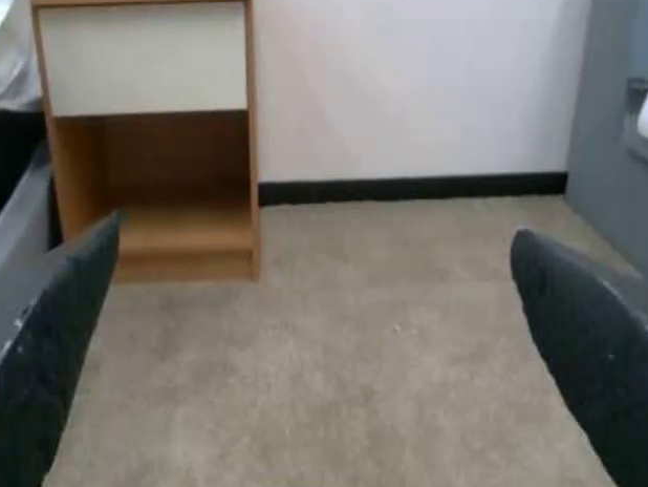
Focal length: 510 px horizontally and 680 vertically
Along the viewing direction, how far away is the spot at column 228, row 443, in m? 0.715 meters
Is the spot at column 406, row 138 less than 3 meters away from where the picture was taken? Yes
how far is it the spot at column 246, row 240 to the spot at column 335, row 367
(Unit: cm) 30.7 centimeters
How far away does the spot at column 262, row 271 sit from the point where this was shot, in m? 1.084 meters
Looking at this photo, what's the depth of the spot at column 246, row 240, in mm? 1048 millimeters
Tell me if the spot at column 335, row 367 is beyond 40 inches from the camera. No
